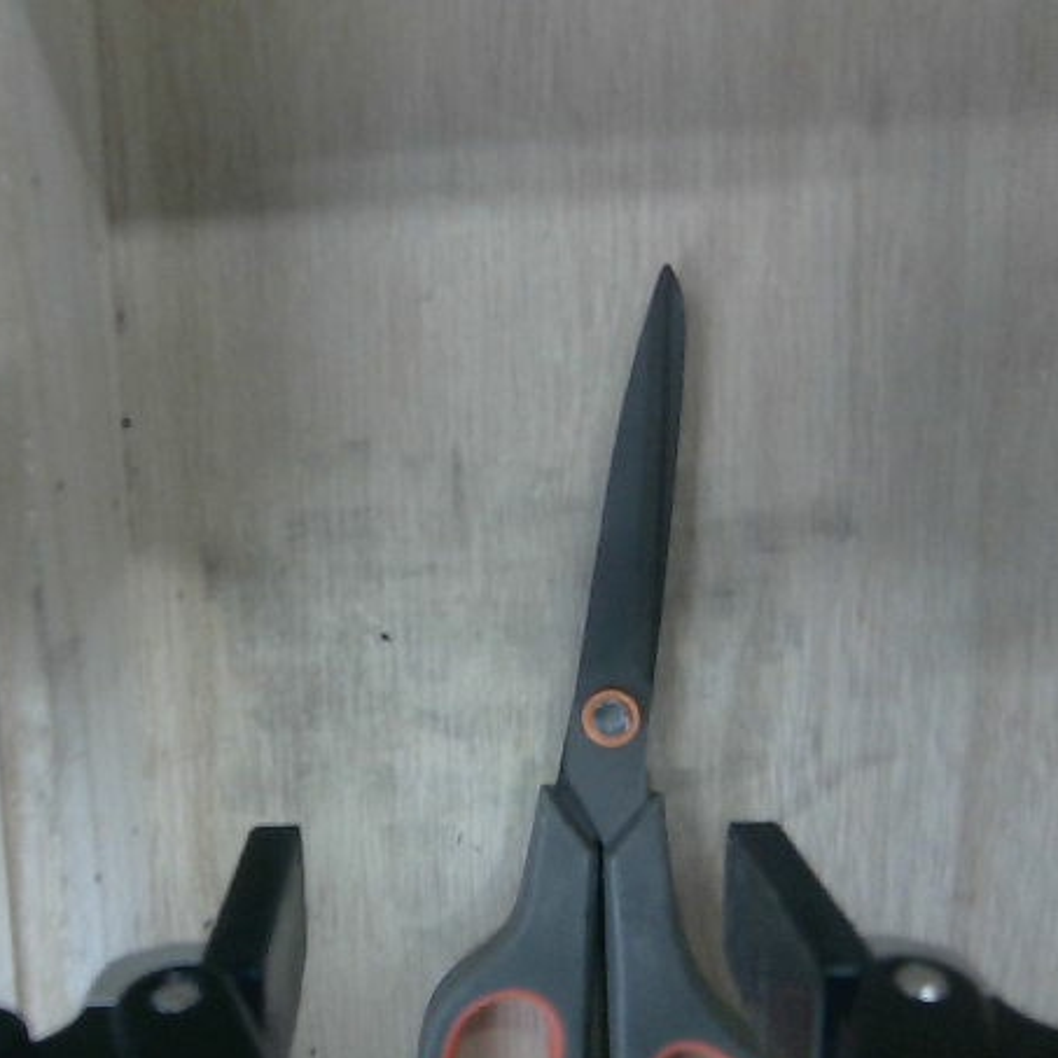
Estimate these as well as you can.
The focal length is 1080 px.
In the real world, how wide is the dark blade? Answer: 1.2 centimeters
What's the real length of the dark blade, longest dimension? Answer: 9.3 centimeters
Quick one: depth of the handle near (x=540, y=958)? Answer: 19.5 centimeters
